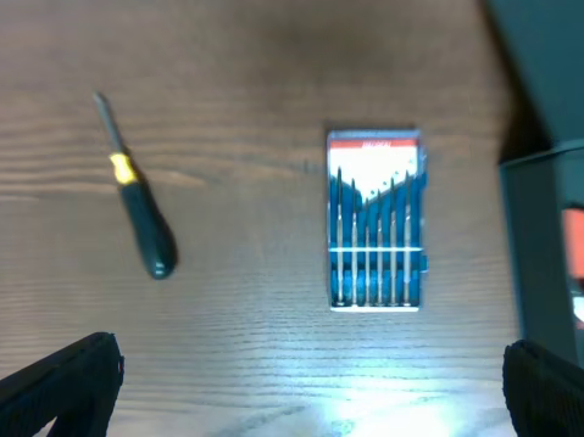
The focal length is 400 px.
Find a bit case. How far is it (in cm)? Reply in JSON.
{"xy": [376, 161], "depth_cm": 29.7}
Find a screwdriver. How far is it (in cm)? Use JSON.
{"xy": [150, 228], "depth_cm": 29.3}
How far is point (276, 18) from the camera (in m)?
0.302
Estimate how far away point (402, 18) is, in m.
0.298
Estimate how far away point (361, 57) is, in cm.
30.0
